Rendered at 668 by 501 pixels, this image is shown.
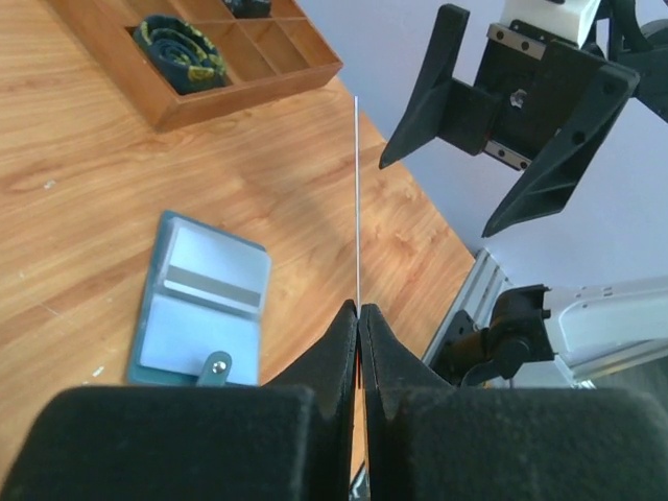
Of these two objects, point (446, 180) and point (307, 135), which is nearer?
point (307, 135)

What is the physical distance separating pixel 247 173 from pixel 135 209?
5.69 inches

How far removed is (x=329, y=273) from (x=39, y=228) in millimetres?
279

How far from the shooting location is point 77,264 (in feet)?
1.139

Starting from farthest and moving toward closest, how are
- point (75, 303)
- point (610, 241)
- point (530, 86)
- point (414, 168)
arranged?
point (414, 168), point (610, 241), point (75, 303), point (530, 86)

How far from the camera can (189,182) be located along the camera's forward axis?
0.454 m

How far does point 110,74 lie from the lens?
0.451 meters

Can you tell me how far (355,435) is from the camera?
6.6cm

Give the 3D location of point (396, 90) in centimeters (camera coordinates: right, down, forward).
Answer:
(11.1, -28.4, 79.6)

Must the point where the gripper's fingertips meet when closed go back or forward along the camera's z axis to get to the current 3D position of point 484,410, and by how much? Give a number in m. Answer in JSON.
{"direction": "back", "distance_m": 0.116}

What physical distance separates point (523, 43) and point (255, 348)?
315 millimetres

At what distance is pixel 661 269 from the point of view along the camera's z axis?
27.74 inches

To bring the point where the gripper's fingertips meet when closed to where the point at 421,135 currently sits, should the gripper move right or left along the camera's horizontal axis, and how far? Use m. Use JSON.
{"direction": "right", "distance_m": 0.058}

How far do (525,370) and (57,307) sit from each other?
24.84 inches

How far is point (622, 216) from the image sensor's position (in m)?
0.703

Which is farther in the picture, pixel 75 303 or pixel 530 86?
pixel 75 303

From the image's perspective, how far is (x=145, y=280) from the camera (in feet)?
1.231

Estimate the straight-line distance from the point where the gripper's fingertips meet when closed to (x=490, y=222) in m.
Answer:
0.171

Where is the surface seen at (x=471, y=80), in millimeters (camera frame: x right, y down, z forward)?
(227, -279, 729)

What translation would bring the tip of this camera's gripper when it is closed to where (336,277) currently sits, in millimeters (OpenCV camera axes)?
(-6, 11, 377)

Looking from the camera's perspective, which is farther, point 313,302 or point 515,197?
point 313,302

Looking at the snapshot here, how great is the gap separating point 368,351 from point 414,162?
0.769 metres

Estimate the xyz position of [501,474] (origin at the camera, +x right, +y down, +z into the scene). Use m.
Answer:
(0.011, 0.015, 0.029)

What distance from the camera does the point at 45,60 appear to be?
0.416m

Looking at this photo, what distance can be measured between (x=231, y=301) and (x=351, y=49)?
584 millimetres

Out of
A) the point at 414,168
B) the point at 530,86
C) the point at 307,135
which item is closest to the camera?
the point at 530,86

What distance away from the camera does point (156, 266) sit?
37.8 centimetres
